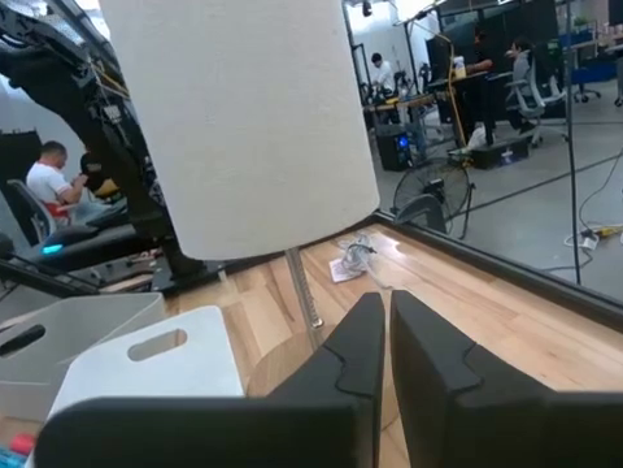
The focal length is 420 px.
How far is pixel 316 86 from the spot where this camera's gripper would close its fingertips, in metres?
0.179

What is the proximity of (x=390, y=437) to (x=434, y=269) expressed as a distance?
29.3 cm

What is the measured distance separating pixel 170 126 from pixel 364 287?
0.376 metres

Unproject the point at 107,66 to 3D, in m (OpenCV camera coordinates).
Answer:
(-0.284, -0.233, 0.611)

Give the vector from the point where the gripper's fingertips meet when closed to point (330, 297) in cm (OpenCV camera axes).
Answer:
(0.7, 6.7, 46.7)

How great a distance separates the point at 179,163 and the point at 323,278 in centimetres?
40.2

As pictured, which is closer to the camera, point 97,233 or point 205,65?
point 205,65

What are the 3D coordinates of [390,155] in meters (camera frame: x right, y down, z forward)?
(1.091, -1.084, 5.748)

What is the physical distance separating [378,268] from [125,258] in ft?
2.345

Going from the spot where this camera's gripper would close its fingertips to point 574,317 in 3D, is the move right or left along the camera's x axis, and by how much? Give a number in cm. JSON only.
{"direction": "right", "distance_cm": 23.8}

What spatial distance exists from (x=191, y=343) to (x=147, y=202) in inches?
13.19

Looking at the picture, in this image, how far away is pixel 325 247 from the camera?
0.771 meters

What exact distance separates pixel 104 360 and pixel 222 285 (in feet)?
1.053

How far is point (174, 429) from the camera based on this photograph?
35 millimetres

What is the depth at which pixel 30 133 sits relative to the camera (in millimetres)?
5185

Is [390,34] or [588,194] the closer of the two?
[588,194]

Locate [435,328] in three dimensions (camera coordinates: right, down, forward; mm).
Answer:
(24, 18, 79)

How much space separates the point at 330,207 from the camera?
0.872ft

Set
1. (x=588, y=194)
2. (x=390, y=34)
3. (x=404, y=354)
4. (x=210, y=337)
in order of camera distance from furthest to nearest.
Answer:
(x=390, y=34) > (x=588, y=194) > (x=210, y=337) > (x=404, y=354)

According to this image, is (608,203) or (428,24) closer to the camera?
(608,203)

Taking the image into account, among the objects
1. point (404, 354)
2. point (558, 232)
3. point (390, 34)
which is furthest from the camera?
point (390, 34)

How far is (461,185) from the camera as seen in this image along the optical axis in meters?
2.955

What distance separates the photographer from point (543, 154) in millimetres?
4549

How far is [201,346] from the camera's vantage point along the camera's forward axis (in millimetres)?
423

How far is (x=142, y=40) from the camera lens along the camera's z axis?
0.247m

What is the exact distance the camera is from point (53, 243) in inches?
42.65

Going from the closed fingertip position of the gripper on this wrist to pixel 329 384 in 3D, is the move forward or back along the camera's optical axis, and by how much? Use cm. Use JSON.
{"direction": "back", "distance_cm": 4.8}
